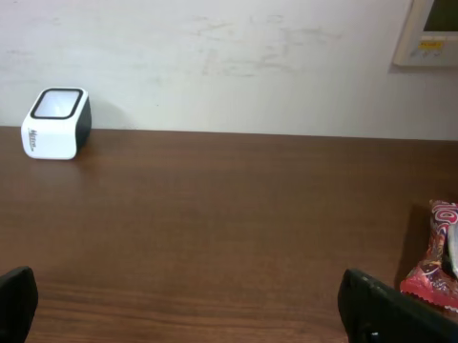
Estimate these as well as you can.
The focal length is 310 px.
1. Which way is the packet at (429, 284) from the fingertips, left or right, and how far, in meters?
right 0.21 meters
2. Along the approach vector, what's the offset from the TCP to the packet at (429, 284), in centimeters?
13 centimeters
